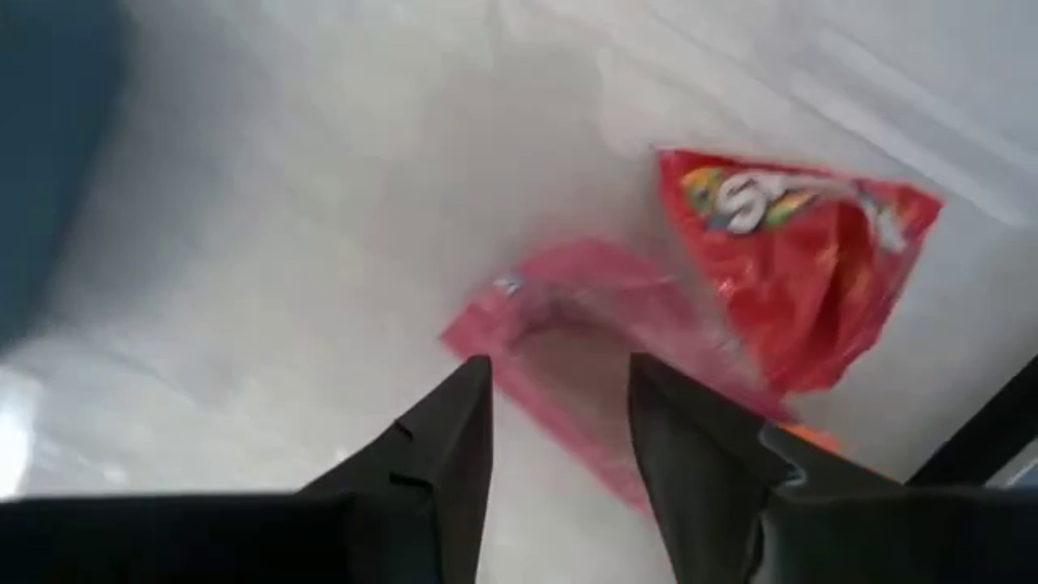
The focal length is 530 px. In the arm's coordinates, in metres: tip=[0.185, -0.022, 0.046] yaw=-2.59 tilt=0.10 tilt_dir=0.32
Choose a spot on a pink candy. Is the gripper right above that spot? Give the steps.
Pink candy: pixel (568, 343)
Going straight down, the gripper lands at: (570, 296)
Gap right in the picture ~ -0.001 m
Gap up in the picture ~ -0.016 m
Picture right, in the arm's axes = (cos(yaw), sin(yaw)) = (cos(-2.59), sin(-2.59)) = (-0.852, -0.524)
Picture up, in the arm's axes = (-sin(yaw), cos(yaw)) = (0.524, -0.852)
Move = gap right * picture right + gap up * picture up = -0.001 * (-0.852, -0.524) + (-0.016) * (0.524, -0.852) = (-0.008, 0.014) m
Goal = tip + move = (0.185, -0.022) + (-0.008, 0.014) = (0.177, -0.008) m
Length of the move = sqrt((-0.008)**2 + 0.014**2) = 0.016 m
Lined up (within 0.02 m)? 0.016 < 0.02, so yes
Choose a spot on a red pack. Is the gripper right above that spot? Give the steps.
Red pack: pixel (803, 244)
Going straight down, the gripper lands at: (570, 296)
Gap right in the picture ~ 0.056 m
Gap up in the picture ~ 0.022 m
Picture right, in the arm's axes = (cos(yaw), sin(yaw)) = (cos(-2.59), sin(-2.59)) = (-0.852, -0.524)
Picture up, in the arm's axes = (-sin(yaw), cos(yaw)) = (0.524, -0.852)
Move = gap right * picture right + gap up * picture up = 0.056 * (-0.852, -0.524) + 0.022 * (0.524, -0.852) = (-0.036, -0.048) m
Goal = tip + move = (0.185, -0.022) + (-0.036, -0.048) = (0.149, -0.070) m
Length of the move = sqrt((-0.036)**2 + (-0.048)**2) = 0.060 m
Lined up (within 0.02 m)? 0.060 >= 0.02, so no
